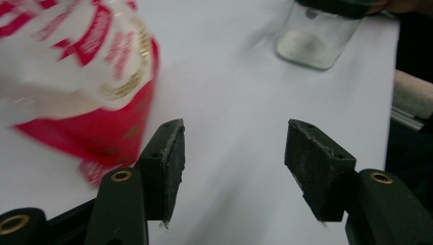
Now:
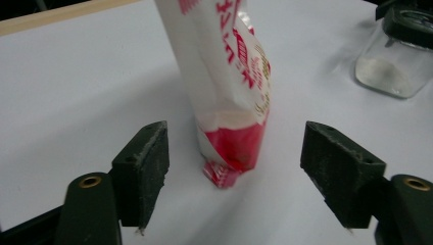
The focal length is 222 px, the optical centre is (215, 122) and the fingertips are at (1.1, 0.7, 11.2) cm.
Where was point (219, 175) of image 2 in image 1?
[91, 173]
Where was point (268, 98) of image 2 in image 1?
[138, 77]
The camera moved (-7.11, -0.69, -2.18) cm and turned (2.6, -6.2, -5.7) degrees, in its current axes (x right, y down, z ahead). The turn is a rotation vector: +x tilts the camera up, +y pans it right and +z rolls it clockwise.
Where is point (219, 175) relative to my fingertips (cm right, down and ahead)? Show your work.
Match in image 1: (91, 173)
Lens distortion: small
With the camera's turn undone = (91, 173) rotated by (-2.6, 6.2, 5.7) degrees = (115, 170)
Parallax in x = 115 - 219 = -104 px
Pixels from centre = 115 - 215 = -100 px
Depth = (focal length · move right - pixels from centre · move ahead) / parallax = (222 · (-7.11) - (-100) · (-2.18)) / (-104) = (-1578.42 - 218) / (-104) = -1796.42 / (-104) = 17.3 cm
Right of the camera = (x - centre x) · depth / focal length = (219 - 215) · 17.3 / 222 = 0.3 cm
Down from the camera = (y - centre y) · depth / focal length = (175 - 122) · 17.3 / 222 = 4.1 cm
Offset = (right, down, depth) - fingertips = (0.3, 4.1, 17.3) - (1.1, 0.7, 11.2) = (-0.8, 3.4, 6.1) cm
If I closed now, would that point be between the fingertips? no
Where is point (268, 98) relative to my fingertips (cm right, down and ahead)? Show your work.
Match in image 1: (138, 77)
Lens distortion: small
With the camera's turn undone = (138, 77) rotated by (-2.6, 6.2, 5.7) degrees = (169, 83)
Parallax in x = 169 - 268 = -99 px
Pixels from centre = 169 - 215 = -46 px
Depth = (focal length · move right - pixels from centre · move ahead) / parallax = (222 · (-7.11) - (-46) · (-2.18)) / (-99) = (-1578.42 - 100.28) / (-99) = -1678.7 / (-99) = 17.0 cm
Right of the camera = (x - centre x) · depth / focal length = (268 - 215) · 17.0 / 222 = 4.1 cm
Down from the camera = (y - centre y) · depth / focal length = (98 - 122) · 17.0 / 222 = -1.8 cm
Offset = (right, down, depth) - fingertips = (4.1, -1.8, 17.0) - (1.1, 0.7, 11.2) = (3.0, -2.5, 5.8) cm
If I closed now, would that point be between the fingertips? no
